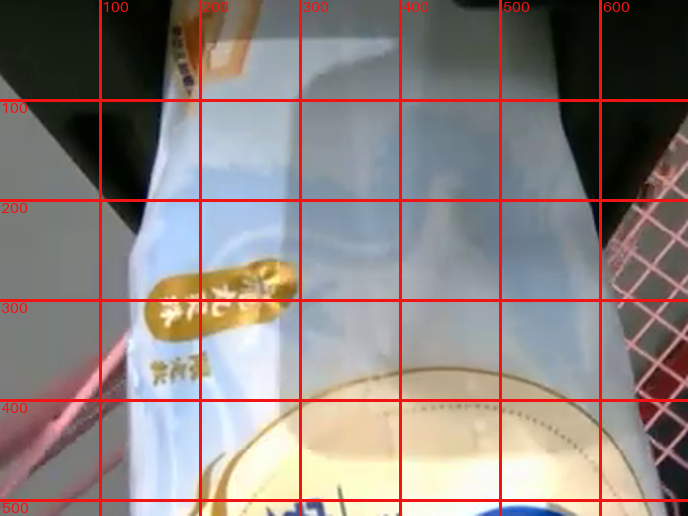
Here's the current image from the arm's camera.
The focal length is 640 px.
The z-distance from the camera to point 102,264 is 111.8 cm.
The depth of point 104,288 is 112.2 cm.
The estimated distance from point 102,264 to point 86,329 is 11.6 cm.
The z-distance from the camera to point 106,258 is 111.5 cm.
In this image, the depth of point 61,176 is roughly 111.8 cm.
